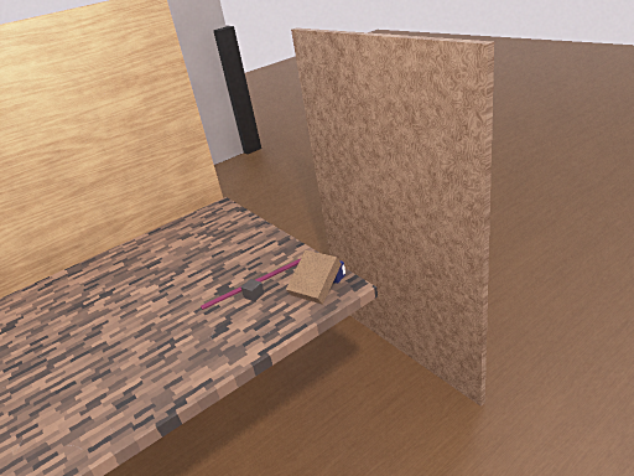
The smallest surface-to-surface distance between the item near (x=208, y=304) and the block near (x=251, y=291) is 1.4 cm.
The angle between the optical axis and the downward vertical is 59°.
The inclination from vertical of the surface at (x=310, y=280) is 64°.
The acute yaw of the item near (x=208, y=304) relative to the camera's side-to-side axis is 32°.
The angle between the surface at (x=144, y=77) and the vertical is 0°.
